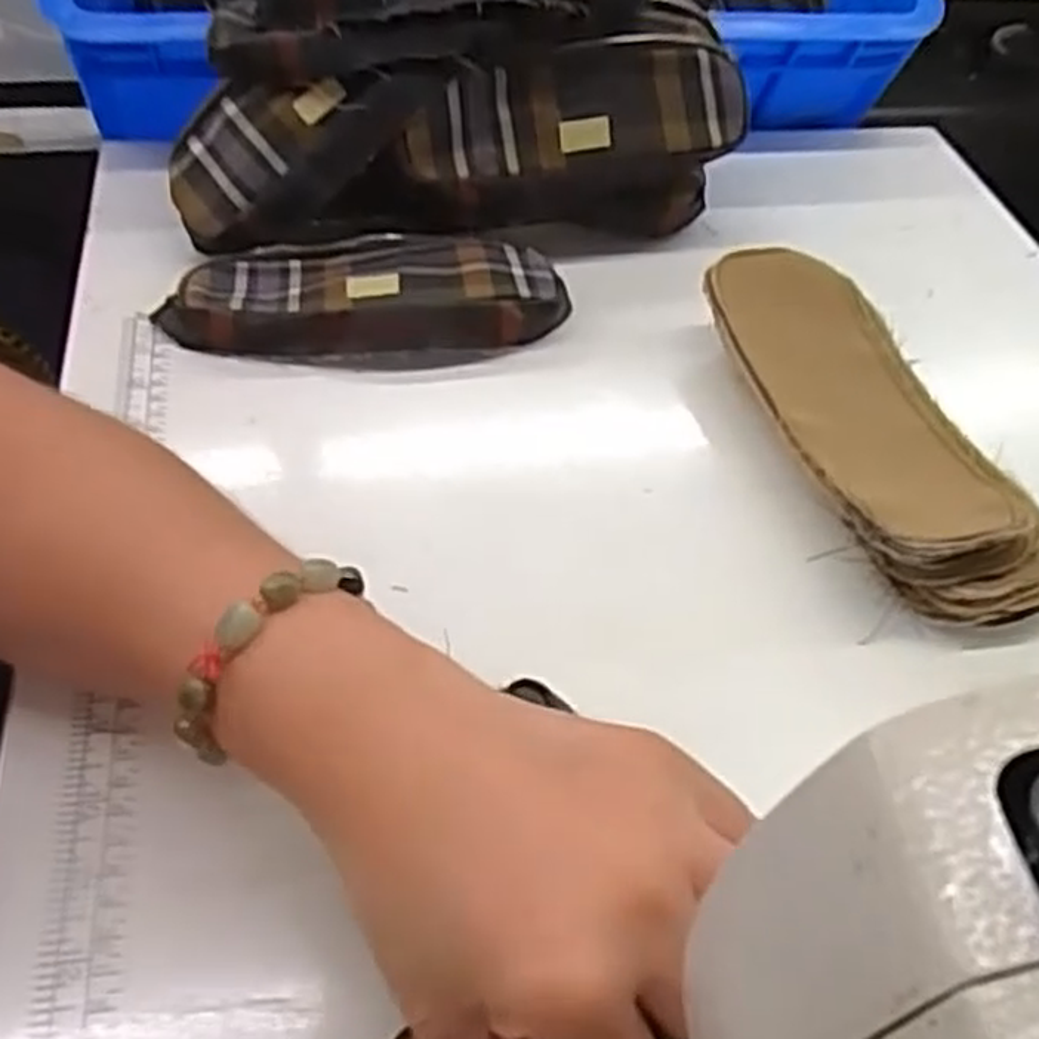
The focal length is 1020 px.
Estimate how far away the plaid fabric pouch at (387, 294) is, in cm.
50.3
